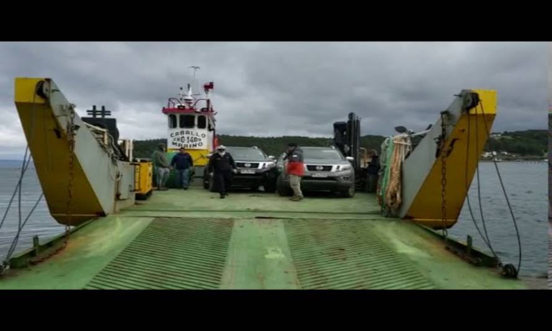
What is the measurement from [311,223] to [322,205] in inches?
100

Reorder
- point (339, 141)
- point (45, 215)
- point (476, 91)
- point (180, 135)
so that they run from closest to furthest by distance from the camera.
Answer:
point (476, 91) → point (339, 141) → point (180, 135) → point (45, 215)

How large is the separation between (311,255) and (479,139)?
9.77 feet

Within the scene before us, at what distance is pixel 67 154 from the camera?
20.5ft

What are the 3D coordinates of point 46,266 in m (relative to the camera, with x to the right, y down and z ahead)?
(-2.74, 1.21, 5.36)

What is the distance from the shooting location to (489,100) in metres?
6.26

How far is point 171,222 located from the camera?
7199 millimetres

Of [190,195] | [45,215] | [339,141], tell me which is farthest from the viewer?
[45,215]

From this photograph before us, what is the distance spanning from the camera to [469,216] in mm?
26625

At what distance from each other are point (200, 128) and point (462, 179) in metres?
14.6

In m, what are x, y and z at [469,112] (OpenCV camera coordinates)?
(2.69, -0.74, 6.23)

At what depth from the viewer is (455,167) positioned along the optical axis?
686cm

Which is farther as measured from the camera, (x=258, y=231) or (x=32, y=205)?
(x=32, y=205)

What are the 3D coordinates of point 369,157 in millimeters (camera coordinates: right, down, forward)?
(3155, -273, 15188)

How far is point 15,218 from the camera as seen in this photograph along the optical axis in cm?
2539

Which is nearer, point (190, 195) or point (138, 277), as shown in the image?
point (138, 277)

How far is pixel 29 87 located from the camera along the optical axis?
18.7 feet

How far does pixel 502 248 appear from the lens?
15.7 meters

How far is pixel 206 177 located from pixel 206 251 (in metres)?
8.99

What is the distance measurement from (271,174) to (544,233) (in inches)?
517

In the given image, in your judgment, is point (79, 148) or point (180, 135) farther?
point (180, 135)

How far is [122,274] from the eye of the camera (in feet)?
16.9

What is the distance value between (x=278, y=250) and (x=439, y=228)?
3512mm
